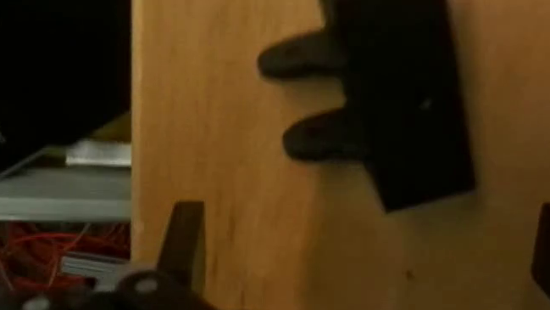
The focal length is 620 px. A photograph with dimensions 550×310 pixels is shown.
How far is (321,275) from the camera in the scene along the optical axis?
26.2cm

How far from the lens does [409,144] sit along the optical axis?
19.4 centimetres

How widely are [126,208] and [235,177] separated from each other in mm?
140

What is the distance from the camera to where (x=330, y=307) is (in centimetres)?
27.1

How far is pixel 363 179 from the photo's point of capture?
9.48 inches

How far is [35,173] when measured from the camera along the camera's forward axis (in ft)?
1.192

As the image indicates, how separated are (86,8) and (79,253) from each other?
3.644 ft

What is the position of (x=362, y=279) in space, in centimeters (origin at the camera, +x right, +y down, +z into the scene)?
(3.7, 5.2, 26.5)

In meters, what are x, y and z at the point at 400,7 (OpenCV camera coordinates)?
(0.035, -0.041, 0.173)

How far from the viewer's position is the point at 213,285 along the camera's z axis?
259 mm

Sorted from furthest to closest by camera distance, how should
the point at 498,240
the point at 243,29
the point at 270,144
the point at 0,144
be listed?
the point at 0,144
the point at 498,240
the point at 270,144
the point at 243,29

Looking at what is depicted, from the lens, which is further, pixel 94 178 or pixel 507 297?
pixel 94 178

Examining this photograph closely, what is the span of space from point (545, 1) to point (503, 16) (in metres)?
0.014

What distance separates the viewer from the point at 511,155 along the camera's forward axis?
24.2cm

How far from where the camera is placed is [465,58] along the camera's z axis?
0.723 ft

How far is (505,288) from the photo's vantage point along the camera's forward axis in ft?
0.906

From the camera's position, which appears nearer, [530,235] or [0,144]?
[530,235]

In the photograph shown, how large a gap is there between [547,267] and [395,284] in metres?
0.116

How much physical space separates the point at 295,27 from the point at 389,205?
2.63 inches

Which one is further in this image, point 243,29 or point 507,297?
point 507,297

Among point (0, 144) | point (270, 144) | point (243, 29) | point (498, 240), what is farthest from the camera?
point (0, 144)

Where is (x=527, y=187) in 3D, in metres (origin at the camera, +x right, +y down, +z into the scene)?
(0.100, 0.013, 0.251)

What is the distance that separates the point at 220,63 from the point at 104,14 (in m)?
0.131
